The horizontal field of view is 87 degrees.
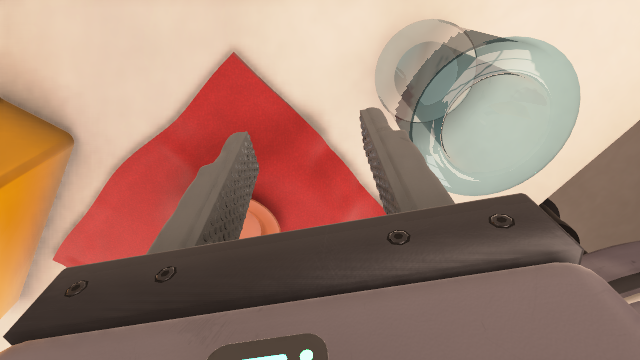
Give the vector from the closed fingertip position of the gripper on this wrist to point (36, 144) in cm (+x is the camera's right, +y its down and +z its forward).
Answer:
(-23.7, -0.9, 10.3)

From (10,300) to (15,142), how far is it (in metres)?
0.246

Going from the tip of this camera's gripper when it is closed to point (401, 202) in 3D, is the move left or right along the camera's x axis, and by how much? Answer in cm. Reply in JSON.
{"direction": "right", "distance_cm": 3.1}

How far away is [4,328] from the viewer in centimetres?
46.3

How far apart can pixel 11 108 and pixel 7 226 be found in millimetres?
105

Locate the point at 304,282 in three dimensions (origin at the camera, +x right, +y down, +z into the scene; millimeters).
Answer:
(-3, 19, 63)

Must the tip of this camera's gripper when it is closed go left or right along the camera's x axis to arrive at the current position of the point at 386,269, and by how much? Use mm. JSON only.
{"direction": "right", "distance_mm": 19}

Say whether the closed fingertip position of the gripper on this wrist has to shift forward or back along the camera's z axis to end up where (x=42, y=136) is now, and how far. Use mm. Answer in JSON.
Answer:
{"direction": "forward", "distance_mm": 113}

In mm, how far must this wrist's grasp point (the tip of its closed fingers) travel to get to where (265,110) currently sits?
141

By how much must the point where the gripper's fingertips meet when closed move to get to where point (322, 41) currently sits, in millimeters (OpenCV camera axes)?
(9, -97, 102)

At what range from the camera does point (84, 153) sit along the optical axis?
0.335 meters

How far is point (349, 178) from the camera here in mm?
341

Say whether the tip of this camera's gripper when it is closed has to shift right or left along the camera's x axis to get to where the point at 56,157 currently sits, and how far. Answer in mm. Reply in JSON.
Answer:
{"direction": "left", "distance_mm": 232}

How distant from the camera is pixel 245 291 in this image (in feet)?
0.209

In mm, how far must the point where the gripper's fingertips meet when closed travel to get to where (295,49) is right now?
140

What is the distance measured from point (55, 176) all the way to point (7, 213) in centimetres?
5.7

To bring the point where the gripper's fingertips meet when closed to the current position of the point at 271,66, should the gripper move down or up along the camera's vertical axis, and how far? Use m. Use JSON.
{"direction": "up", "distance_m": 0.079}

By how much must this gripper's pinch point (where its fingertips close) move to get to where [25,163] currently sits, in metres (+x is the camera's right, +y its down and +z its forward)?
(-0.230, 0.008, 0.085)

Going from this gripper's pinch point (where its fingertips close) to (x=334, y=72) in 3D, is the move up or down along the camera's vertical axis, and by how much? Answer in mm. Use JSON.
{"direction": "up", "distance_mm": 74}

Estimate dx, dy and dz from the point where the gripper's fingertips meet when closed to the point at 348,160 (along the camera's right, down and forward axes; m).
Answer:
(0.036, 0.002, 0.158)
